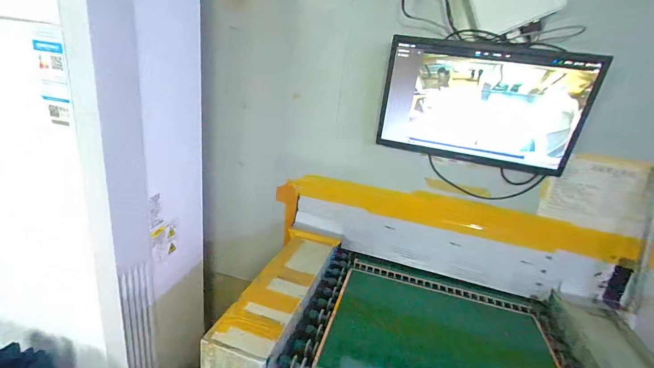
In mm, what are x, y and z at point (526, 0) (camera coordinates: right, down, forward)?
(505, -463, 805)

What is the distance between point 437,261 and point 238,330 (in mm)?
754

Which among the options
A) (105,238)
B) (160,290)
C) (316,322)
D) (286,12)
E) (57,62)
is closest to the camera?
(57,62)

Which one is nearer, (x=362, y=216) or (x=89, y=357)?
(x=89, y=357)

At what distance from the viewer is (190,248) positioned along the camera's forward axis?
1046 mm

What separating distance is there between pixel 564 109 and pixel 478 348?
0.738 meters

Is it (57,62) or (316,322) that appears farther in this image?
(316,322)

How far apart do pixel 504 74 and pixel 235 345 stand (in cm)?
92.5

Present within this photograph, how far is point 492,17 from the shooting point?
0.860 m

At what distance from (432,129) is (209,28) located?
843mm

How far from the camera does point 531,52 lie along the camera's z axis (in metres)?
0.806

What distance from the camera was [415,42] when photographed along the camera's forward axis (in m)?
0.879

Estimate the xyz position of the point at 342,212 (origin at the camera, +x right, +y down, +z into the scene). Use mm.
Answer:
(57, 106, 1177)

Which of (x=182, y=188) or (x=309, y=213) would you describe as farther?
(x=309, y=213)

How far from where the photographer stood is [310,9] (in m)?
1.048

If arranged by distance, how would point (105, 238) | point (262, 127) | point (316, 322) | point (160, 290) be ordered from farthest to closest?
point (262, 127), point (160, 290), point (316, 322), point (105, 238)

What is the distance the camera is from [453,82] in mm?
895

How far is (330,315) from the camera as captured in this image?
87.0 cm

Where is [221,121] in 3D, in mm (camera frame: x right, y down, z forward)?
(-421, -248, 1270)

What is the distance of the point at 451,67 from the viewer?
87.9 cm

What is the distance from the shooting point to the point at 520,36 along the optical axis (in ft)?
2.739

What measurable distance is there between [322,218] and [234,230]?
0.438 metres

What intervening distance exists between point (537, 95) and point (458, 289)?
2.121ft
